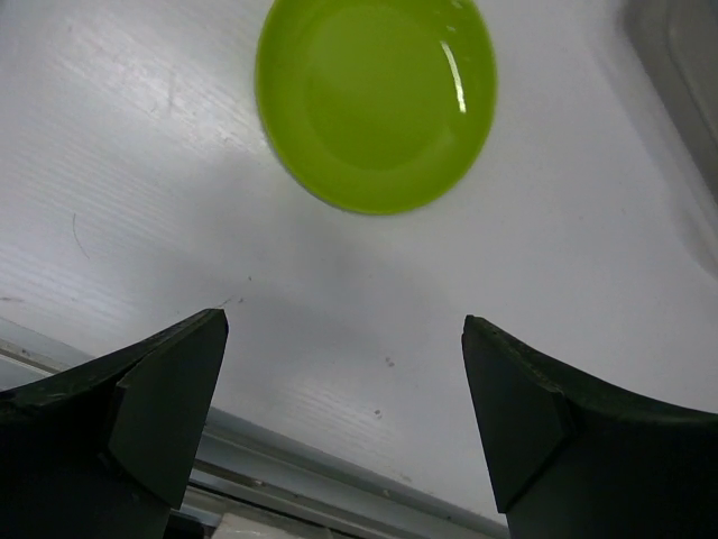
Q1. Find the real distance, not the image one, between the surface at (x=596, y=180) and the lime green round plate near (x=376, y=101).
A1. 18.5 centimetres

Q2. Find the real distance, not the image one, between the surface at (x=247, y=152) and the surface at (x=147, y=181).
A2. 5.9 centimetres

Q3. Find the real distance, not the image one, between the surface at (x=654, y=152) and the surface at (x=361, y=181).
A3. 24.2 centimetres

